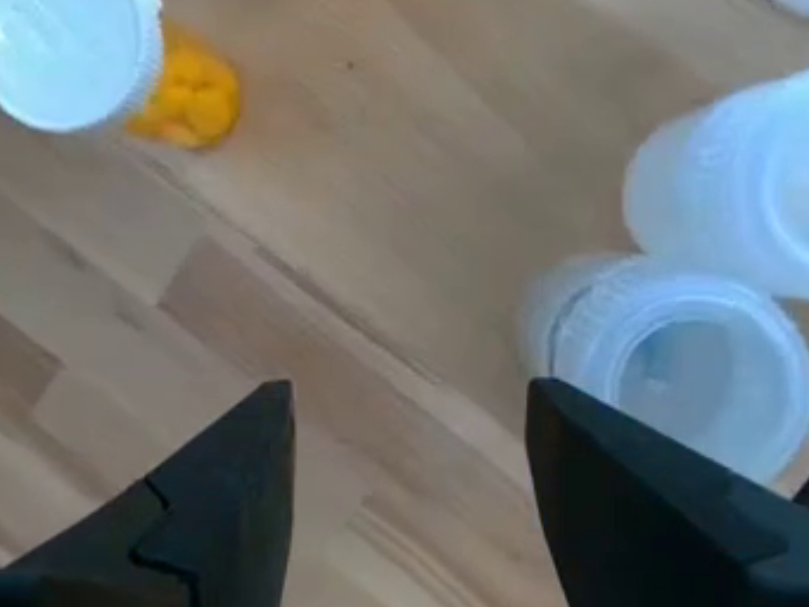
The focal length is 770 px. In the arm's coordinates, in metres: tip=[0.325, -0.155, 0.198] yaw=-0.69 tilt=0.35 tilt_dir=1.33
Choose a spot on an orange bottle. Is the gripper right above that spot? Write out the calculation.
Orange bottle: at (88, 46)
Where the gripper would land: (440, 351)
Error right in the image ~ -0.046 m
Error up in the image ~ 0.051 m
Image right, in the arm's axes = (cos(yaw), sin(yaw)) = (cos(-0.69), sin(-0.69)) = (0.771, -0.637)
Image up, in the arm's axes = (-sin(yaw), cos(yaw)) = (0.637, 0.771)
Move = error right * image right + error up * image up = -0.046 * (0.771, -0.637) + 0.051 * (0.637, 0.771) = (-0.003, 0.069) m
Target = tip + move = (0.325, -0.155) + (-0.003, 0.069) = (0.322, -0.086) m
Length of the move = sqrt((-0.003)**2 + 0.069**2) = 0.069 m
Lined up (within 0.02 m)? 0.069 >= 0.02, so no
